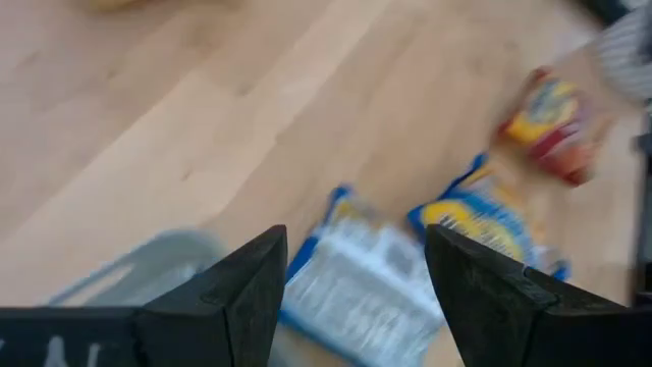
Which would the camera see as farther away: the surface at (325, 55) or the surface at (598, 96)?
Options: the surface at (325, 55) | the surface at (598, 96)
the surface at (598, 96)
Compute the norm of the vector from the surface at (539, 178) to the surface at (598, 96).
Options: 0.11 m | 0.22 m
0.22 m
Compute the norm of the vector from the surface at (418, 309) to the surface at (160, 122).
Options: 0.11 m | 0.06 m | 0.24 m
0.24 m
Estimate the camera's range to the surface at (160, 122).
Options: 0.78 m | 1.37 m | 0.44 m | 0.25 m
0.25 m
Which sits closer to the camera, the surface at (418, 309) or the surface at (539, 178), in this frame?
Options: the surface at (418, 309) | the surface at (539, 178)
the surface at (418, 309)
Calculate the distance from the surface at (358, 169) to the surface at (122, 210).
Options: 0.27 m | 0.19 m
0.19 m
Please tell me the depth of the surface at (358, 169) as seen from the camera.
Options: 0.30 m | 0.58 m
0.30 m
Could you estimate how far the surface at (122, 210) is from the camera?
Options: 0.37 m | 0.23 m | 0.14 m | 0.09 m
0.23 m
